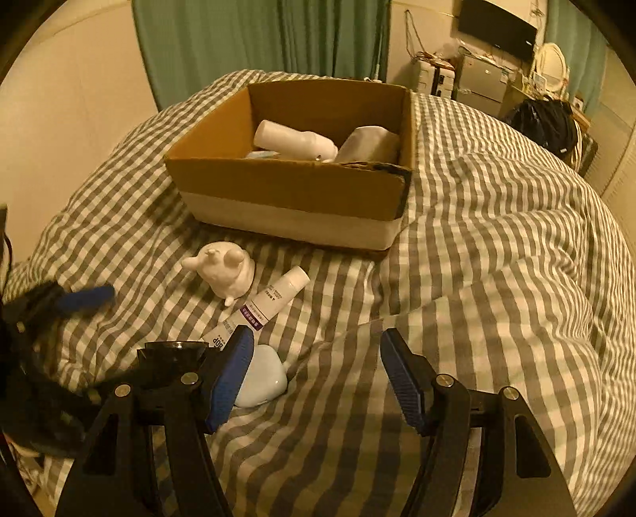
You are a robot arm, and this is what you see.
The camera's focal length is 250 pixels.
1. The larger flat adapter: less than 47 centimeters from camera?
I don't see the larger flat adapter anywhere in the frame.
2. In terms of distance to the camera, which is greater: point [381, 284] or point [425, 440]?
point [381, 284]
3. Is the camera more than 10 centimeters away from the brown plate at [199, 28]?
I don't see any brown plate in this image.
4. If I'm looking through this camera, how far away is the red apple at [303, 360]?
No red apple in view, so I can't say.
5. Is there a white figurine in this image?
yes
6. Where in the image can you see a white bottle?
[295, 142]
